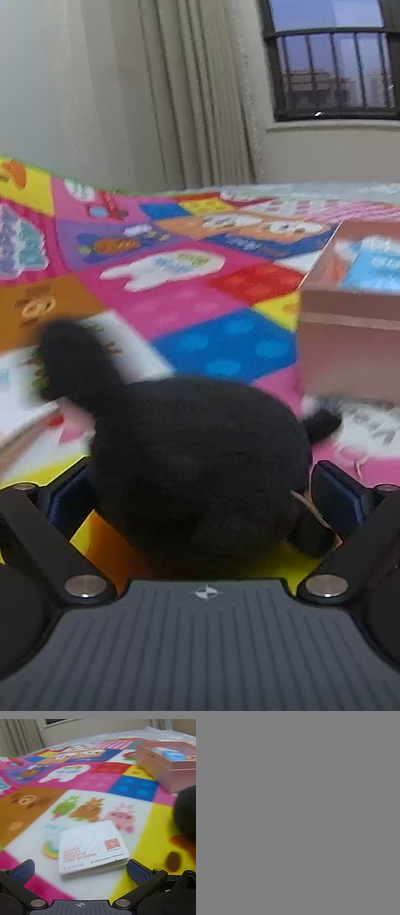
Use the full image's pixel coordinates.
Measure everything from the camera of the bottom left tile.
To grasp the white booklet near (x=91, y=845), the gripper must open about 8 cm.
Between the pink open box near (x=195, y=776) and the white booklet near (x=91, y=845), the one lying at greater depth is the pink open box.
